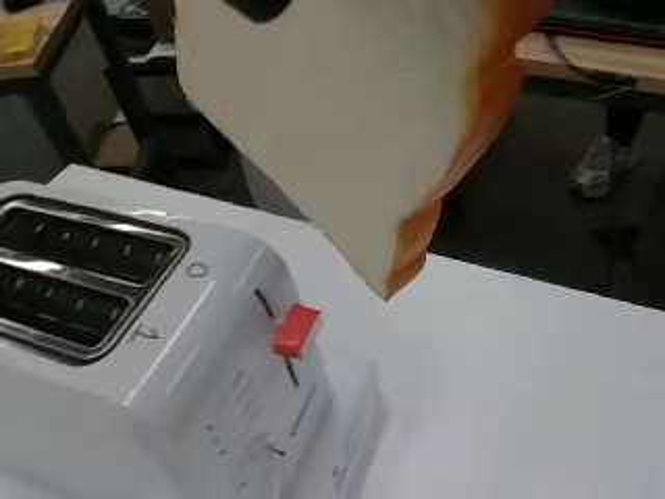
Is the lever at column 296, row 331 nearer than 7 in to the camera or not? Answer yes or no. no
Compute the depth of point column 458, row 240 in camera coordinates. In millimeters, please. Point column 458, row 240 appears at a camera distance of 1855 mm.
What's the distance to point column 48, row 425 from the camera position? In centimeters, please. Relative to the camera, point column 48, row 425 sits at a depth of 36.4 cm.
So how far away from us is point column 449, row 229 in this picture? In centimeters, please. The z-distance from the camera to point column 449, row 229 is 188.9 cm.
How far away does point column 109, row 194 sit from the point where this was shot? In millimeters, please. The estimated depth of point column 109, row 194 from the camera is 814 mm.
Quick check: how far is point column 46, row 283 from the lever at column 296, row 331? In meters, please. The real-world distance between point column 46, row 283 and the lever at column 296, row 331 is approximately 0.159 m.
